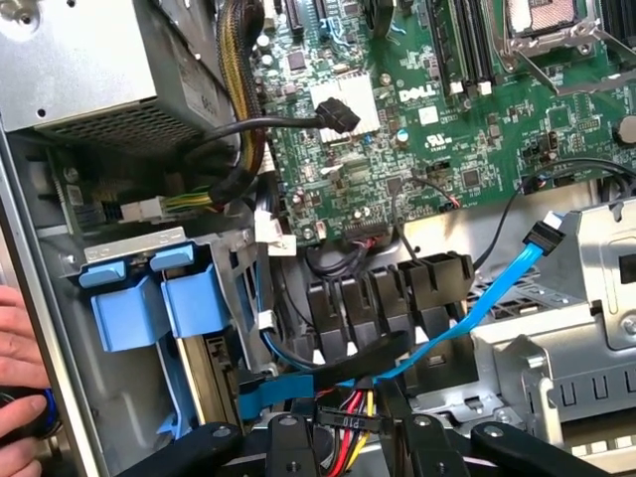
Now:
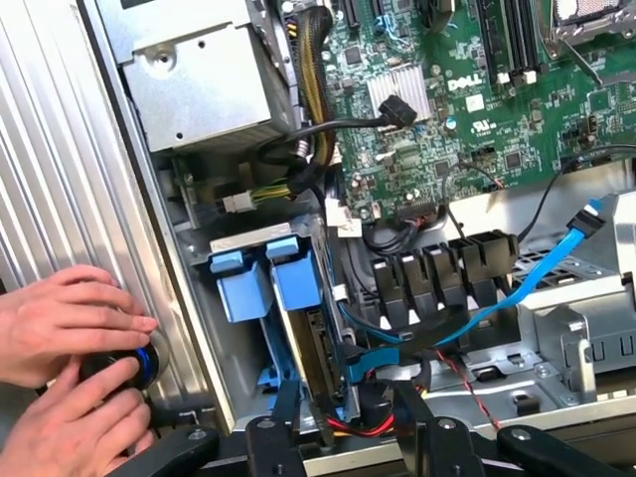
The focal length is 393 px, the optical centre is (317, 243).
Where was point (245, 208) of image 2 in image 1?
[156, 217]
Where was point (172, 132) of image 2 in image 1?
[32, 108]
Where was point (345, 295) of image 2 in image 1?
[271, 323]
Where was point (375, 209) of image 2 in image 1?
[320, 228]
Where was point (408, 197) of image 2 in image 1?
[356, 215]
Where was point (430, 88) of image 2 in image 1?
[380, 98]
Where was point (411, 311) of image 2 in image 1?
[350, 343]
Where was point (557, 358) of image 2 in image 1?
[520, 402]
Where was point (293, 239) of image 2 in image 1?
[188, 248]
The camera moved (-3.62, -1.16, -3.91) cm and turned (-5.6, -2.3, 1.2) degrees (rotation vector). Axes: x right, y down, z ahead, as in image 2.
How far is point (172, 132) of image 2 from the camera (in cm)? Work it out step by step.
In image 1: (32, 108)
Lens distortion: small
With the camera's turn undone = (32, 108) rotated by (5.6, 2.3, -1.2) degrees = (42, 74)
Disparity in x = 42 - 172 = -130 px
Pixels from centre = 42 - 317 = -275 px
Depth = (focal length * move right - pixels from centre * move ahead) / disparity = (393 * (-3.62) - (-275) * (-3.91)) / (-130) = (-1422.66 - 1075.25) / (-130) = -2497.91 / (-130) = 19.2 cm
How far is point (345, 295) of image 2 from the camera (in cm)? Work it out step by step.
In image 1: (271, 323)
Lens distortion: small
With the camera's turn undone = (271, 323) rotated by (5.6, 2.3, -1.2) degrees = (289, 284)
Disparity in x = 289 - 345 = -56 px
Pixels from centre = 289 - 317 = -28 px
Depth = (focal length * move right - pixels from centre * move ahead) / disparity = (393 * (-3.62) - (-28) * (-3.91)) / (-56) = (-1422.66 - 109.48) / (-56) = -1532.14 / (-56) = 27.4 cm
